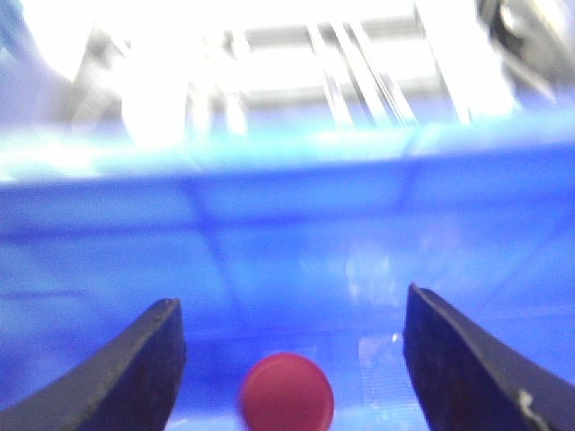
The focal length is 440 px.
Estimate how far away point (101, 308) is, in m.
0.238
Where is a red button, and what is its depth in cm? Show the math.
Location: (286, 395)
Endpoints: (241, 391), (331, 391)
Size in the image = 331 - 241 = 90 px
Actual size ≈ 4.0 cm
Depth = focal length × actual size / size in the image = 440 × 4.0 / 90 = 19.6 cm
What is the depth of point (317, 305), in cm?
25.1
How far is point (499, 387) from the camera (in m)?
0.071
